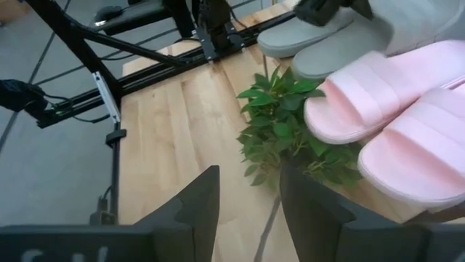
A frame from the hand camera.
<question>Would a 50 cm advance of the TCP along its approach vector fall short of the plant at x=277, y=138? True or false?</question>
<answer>False.</answer>
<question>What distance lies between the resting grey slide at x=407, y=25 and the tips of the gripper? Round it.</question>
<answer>36 cm from the fingertips.</answer>
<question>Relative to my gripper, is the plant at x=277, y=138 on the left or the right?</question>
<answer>From what I can see, right.</answer>
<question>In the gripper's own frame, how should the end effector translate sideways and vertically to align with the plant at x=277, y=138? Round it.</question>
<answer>Move the gripper 6 cm to the right and 8 cm down.</answer>
